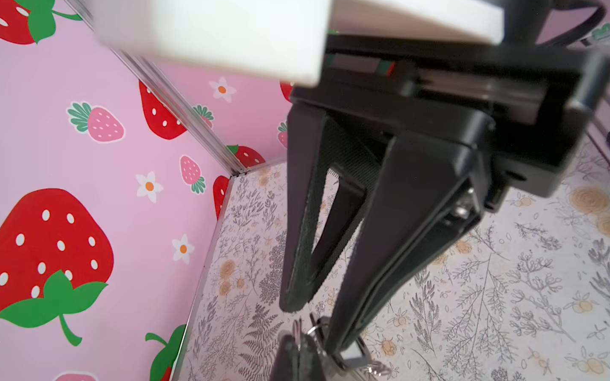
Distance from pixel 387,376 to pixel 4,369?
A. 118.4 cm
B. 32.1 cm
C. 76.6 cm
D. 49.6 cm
D
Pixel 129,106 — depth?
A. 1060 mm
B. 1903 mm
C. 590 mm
C
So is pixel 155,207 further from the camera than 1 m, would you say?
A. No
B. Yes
A
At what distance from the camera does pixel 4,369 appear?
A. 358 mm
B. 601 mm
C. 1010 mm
A
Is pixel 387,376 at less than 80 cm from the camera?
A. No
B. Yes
B
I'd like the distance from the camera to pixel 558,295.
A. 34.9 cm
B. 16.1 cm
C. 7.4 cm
A
